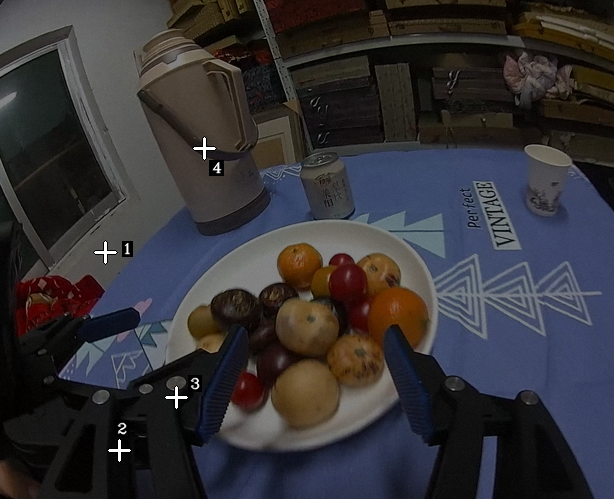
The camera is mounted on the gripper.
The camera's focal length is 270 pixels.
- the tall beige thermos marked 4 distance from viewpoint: 36 cm.
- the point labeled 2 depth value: 5 cm.
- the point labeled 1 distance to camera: 108 cm.
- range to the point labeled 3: 7 cm.
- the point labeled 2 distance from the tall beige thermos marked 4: 39 cm.
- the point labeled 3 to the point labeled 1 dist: 139 cm.
